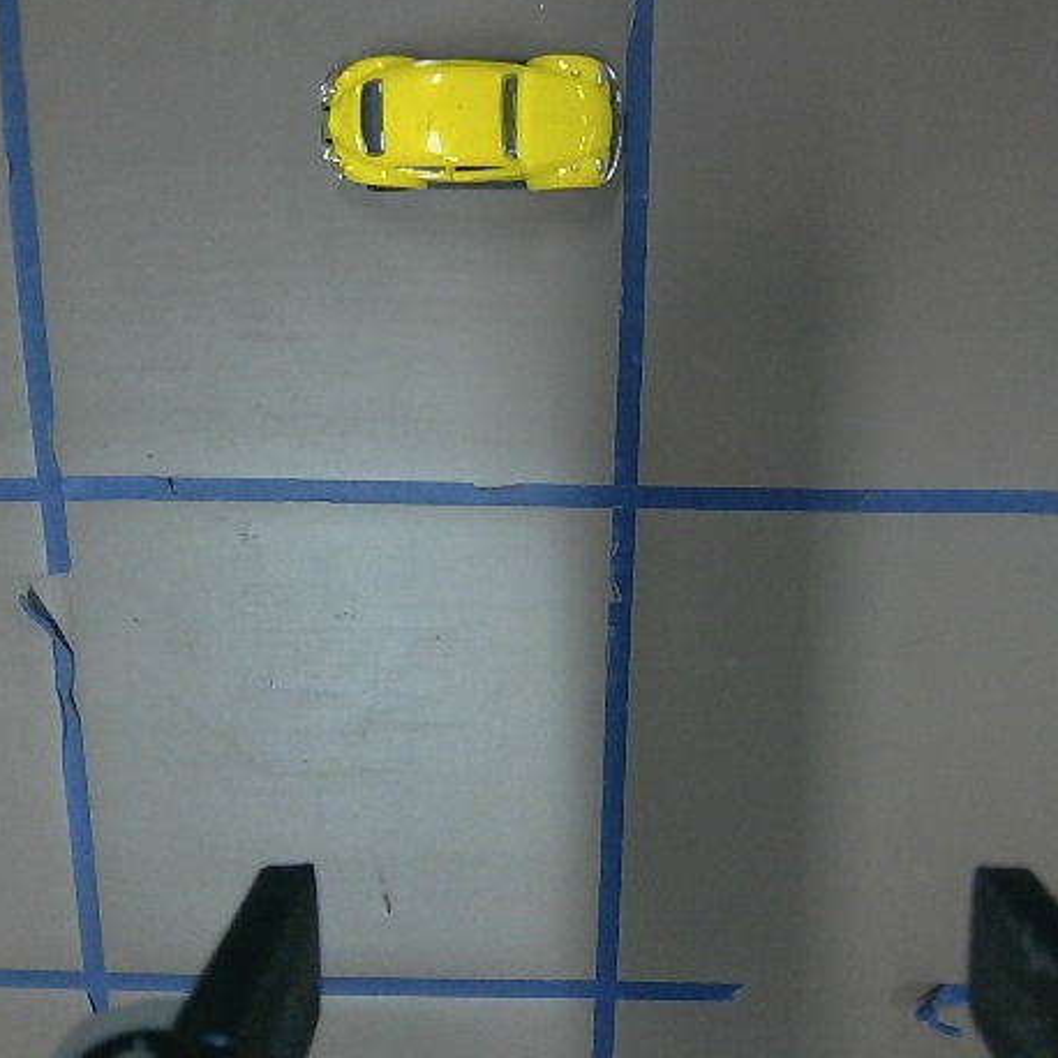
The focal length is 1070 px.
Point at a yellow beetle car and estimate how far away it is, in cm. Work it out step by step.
Pixel: (405, 123)
Edges: (324, 122), (620, 122)
Apparent span = 620 - 324 = 296 px
Physical span: about 11.0 cm
Depth = focal length * physical span / apparent span = 1070 * 11.0 / 296 = 39.8 cm
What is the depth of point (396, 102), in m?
0.39
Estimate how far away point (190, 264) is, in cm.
42.7
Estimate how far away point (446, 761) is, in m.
0.48
